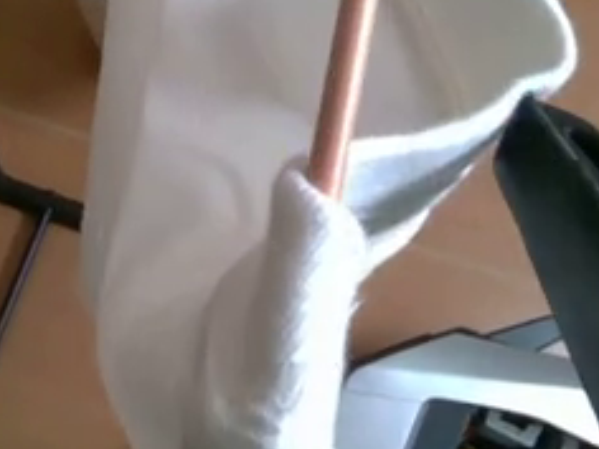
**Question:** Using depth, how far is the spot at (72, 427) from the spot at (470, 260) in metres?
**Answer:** Around 0.66 m, point to point.

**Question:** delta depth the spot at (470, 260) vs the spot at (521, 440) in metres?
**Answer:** Approximately 0.22 m.

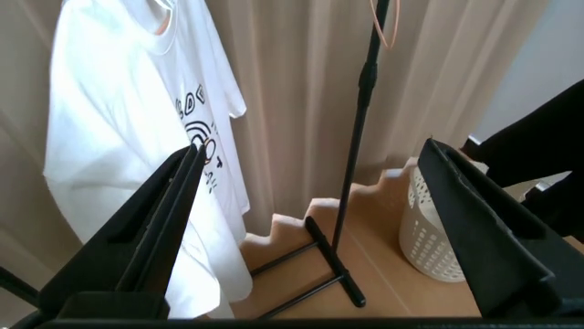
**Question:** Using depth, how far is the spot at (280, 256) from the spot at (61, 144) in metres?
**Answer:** Around 1.08 m, point to point.

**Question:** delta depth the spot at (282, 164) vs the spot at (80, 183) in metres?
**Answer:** Approximately 0.83 m.

